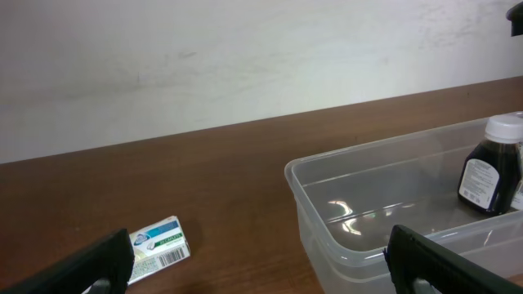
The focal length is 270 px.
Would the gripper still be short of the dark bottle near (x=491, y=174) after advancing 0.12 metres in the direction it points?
yes
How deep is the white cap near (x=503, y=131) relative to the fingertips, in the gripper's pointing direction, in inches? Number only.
7.1
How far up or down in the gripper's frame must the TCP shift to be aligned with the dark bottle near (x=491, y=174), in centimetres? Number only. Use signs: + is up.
-8.0
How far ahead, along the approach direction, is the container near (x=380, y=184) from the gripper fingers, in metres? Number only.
0.195
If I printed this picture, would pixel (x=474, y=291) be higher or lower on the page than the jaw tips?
lower
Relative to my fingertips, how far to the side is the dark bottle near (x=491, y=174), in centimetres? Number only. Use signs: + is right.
+25.0
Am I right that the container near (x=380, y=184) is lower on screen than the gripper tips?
no
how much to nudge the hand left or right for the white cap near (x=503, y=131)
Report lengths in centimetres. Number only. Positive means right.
+24.8
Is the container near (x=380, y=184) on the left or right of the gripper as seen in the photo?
right
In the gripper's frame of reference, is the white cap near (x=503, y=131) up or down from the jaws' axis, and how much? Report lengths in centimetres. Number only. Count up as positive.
-3.1
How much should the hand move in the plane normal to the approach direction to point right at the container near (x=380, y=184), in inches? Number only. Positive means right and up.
(+5.6, -4.2)
